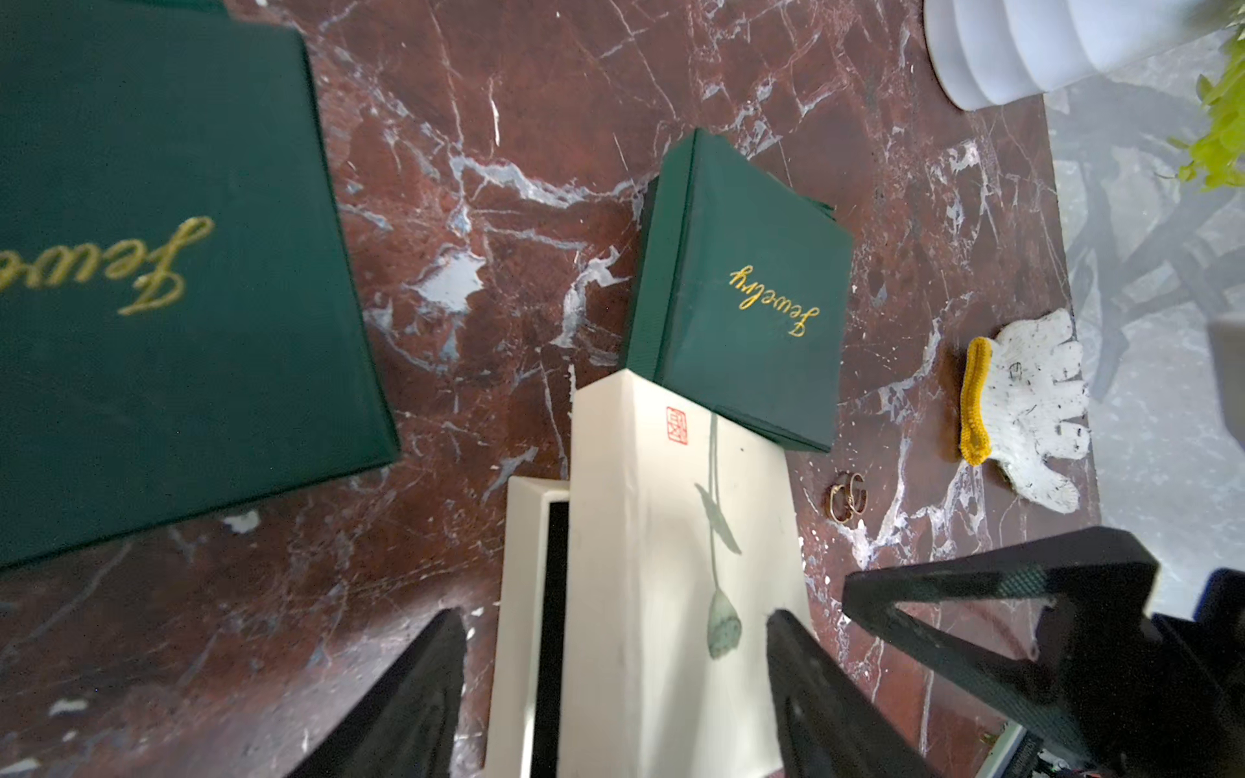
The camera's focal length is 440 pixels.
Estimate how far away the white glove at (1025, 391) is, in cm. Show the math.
Physical size ~ 12.7 cm
Edge pixels: (1024, 497), (1026, 320)
Size in the image = sqrt((1026 - 1024)**2 + (497 - 320)**2) = 177 px
Depth = focal length * physical size / size in the image = 440 * 12.7 / 177 = 31.6 cm
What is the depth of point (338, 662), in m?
0.115
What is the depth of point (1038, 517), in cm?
35.6
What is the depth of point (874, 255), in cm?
25.2
